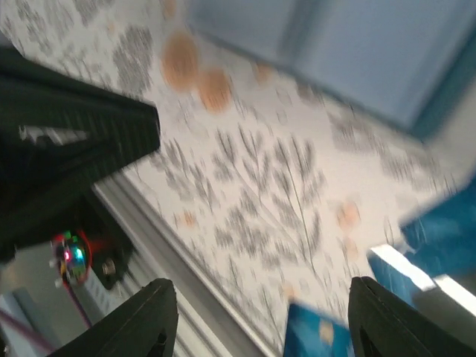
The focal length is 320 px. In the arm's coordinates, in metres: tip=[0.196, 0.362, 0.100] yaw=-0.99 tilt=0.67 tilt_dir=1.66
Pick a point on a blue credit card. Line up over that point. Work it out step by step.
Blue credit card: pixel (317, 335)
Spot straight below the gripper: (368, 224)
Offset right in the image ~ -0.029 m
Offset up in the image ~ -0.075 m
Image right, in the arm's axes = (cos(yaw), sin(yaw)) = (cos(-0.99), sin(-0.99)) = (0.549, -0.836)
Image up, in the arm's axes = (-sin(yaw), cos(yaw)) = (0.836, 0.549)
Move = offset right * image right + offset up * image up = -0.029 * (0.549, -0.836) + (-0.075) * (0.836, 0.549) = (-0.079, -0.017) m
New position = tip + move = (0.196, 0.362) + (-0.079, -0.017) = (0.117, 0.345) m
Distance to move = sqrt((-0.079)**2 + (-0.017)**2) = 0.081 m
Lined up before moving (within 0.02 m)? 0.081 >= 0.02, so no
